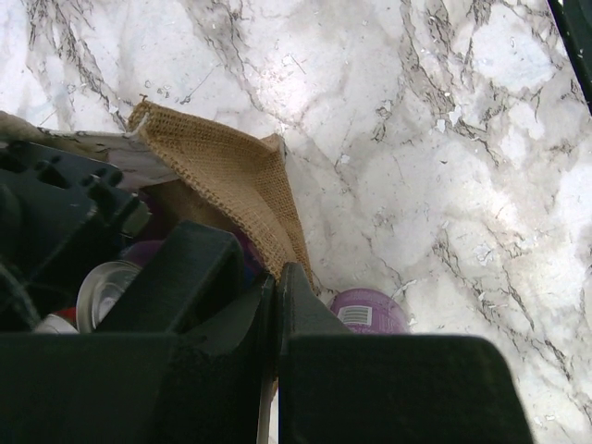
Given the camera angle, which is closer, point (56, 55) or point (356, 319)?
point (356, 319)

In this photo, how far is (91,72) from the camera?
29.5 cm

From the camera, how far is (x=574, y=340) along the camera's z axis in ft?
0.779

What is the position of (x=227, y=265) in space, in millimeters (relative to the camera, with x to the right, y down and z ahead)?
(-22, 12, 108)

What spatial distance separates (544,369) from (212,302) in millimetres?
246

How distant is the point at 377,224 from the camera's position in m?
0.258

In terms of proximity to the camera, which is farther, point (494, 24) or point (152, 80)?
point (152, 80)

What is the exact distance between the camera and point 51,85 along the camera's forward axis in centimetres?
30.4

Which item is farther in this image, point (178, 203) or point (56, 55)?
point (56, 55)

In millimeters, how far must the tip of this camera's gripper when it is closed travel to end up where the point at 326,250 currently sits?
121

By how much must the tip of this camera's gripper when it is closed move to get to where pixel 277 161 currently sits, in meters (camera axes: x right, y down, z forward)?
(-0.008, -0.064, 0.103)

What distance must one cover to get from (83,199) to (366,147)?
200mm

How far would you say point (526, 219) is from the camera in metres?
0.237

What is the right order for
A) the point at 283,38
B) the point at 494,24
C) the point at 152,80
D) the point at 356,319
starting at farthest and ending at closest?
the point at 152,80
the point at 283,38
the point at 494,24
the point at 356,319

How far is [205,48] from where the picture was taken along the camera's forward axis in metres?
0.272

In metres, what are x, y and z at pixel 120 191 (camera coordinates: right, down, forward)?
(-0.047, -0.009, 0.095)

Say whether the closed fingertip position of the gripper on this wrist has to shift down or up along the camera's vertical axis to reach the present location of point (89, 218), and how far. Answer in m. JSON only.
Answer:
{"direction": "up", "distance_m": 0.020}

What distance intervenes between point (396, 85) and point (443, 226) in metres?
0.101

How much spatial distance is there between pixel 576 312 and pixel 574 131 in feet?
0.383

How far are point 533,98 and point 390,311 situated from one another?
0.164m

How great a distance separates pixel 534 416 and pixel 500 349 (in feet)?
0.170

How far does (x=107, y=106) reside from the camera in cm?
29.4

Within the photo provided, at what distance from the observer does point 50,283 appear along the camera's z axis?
80 millimetres

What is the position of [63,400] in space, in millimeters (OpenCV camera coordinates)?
(-20, 15, 30)

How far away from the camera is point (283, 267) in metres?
0.138

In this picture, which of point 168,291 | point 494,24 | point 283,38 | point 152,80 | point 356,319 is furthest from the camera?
point 152,80

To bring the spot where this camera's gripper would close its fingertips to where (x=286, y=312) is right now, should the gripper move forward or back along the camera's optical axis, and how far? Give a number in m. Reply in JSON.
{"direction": "back", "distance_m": 0.056}
